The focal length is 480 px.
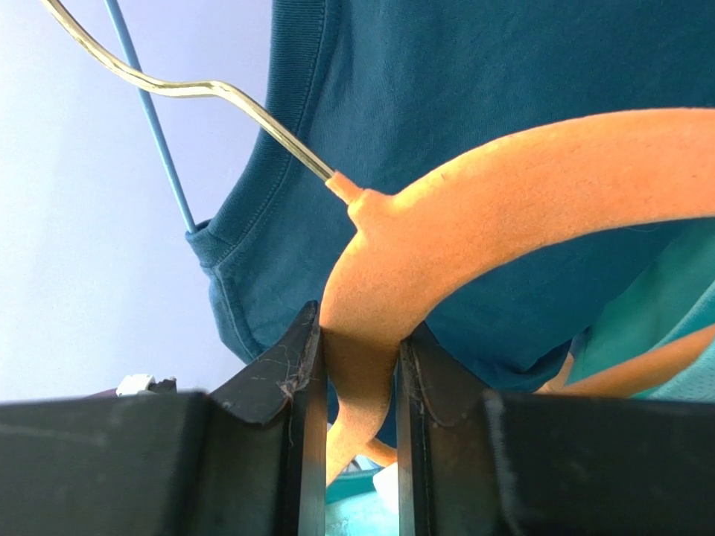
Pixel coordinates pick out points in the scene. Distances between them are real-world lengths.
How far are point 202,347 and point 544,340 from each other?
514 millimetres

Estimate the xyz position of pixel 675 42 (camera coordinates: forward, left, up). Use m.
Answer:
(0.214, -0.146, 0.104)

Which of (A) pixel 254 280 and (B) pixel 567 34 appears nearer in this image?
(B) pixel 567 34

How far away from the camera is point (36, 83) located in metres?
0.595

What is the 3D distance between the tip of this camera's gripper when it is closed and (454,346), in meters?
0.213

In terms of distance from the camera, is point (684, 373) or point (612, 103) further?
point (612, 103)

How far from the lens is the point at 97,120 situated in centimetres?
62.6

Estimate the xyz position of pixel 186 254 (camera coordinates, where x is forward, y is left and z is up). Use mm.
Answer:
(682, 241, 18)

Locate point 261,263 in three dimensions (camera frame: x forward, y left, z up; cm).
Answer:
(24.8, 4.9, 0.3)

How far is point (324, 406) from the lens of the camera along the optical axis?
11.6 centimetres

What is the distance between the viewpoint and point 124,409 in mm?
35

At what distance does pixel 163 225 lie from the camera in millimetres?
668

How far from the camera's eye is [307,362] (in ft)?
0.325

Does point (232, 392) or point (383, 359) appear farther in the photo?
point (383, 359)

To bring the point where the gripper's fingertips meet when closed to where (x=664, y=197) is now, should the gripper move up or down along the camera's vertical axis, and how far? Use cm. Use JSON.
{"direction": "up", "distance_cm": 3.0}

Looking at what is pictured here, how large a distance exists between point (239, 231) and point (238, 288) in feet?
0.125

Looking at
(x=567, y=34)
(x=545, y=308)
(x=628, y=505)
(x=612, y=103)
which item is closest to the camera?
(x=628, y=505)

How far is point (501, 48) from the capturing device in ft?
0.654

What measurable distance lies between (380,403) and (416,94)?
134mm

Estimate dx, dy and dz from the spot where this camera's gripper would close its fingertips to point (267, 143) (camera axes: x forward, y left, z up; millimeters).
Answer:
(61, 42, 71)

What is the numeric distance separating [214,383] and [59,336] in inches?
8.35

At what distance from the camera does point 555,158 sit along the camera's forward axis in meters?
0.089

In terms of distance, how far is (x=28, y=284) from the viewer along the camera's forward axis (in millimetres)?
610

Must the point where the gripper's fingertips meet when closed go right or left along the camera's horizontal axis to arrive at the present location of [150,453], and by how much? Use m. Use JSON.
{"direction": "left", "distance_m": 0.018}

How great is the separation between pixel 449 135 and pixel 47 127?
588 mm

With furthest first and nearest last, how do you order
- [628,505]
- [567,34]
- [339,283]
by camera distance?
[567,34], [339,283], [628,505]

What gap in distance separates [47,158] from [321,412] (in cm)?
64.8
